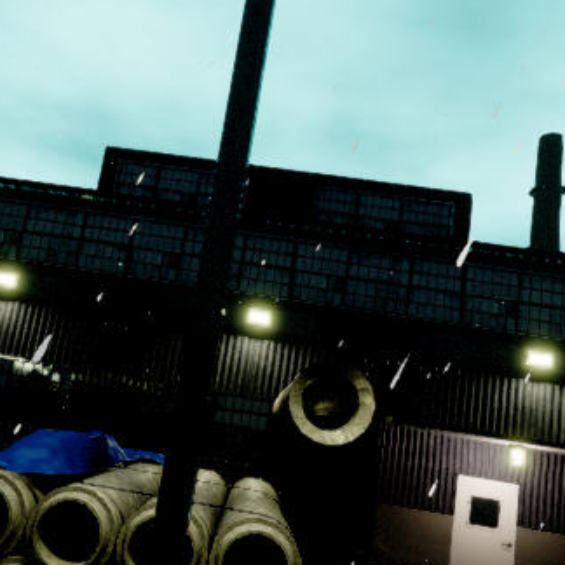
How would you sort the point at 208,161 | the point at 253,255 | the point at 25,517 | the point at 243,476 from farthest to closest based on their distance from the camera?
1. the point at 208,161
2. the point at 253,255
3. the point at 243,476
4. the point at 25,517

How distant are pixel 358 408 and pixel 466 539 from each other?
8.61 m

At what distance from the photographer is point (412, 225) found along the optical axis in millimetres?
16839

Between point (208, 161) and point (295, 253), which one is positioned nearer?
point (295, 253)

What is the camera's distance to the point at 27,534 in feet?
20.0

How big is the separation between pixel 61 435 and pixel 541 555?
12.0 meters

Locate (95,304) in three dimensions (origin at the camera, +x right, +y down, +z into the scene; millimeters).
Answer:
(-4373, 521, 12514)

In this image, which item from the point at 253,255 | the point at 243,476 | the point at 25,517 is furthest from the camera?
the point at 253,255

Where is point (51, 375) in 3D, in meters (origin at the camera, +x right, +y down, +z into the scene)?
(-5.32, 2.15, 12.17)

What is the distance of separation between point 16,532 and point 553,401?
11050mm

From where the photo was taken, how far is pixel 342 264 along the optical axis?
1326 centimetres

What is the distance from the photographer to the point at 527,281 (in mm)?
13409

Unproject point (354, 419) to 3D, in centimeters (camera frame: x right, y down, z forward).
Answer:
(89, 176, 714)

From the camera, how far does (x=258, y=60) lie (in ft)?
11.7

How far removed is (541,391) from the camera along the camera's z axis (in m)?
12.6

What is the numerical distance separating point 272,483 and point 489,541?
19.2 ft

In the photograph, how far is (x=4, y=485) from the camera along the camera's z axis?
6.16m

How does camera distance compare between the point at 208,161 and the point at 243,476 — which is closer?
the point at 243,476

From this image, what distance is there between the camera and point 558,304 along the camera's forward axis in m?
13.3

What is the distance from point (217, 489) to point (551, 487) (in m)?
8.95

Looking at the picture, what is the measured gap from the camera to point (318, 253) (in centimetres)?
1330

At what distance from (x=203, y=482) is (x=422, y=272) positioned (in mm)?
7205
